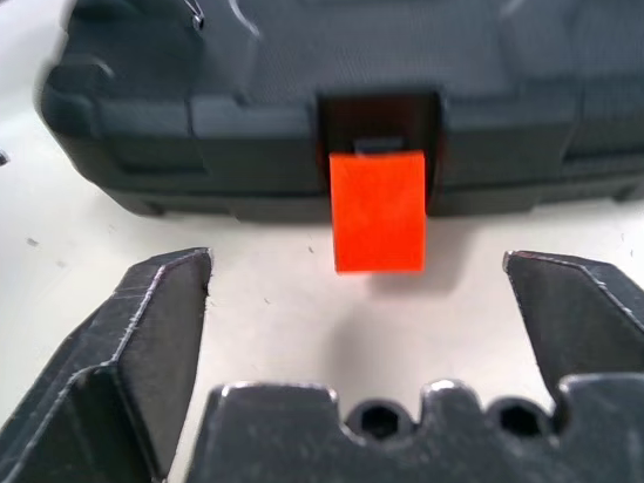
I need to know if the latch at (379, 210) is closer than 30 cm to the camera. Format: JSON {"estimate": true}
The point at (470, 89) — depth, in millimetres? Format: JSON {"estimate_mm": 133}
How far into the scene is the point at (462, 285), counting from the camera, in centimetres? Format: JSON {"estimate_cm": 15.8}
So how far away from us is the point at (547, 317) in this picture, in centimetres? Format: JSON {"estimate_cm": 8.7}
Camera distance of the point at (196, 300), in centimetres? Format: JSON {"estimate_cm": 9.1}
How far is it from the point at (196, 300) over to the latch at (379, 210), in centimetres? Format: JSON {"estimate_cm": 6.6}
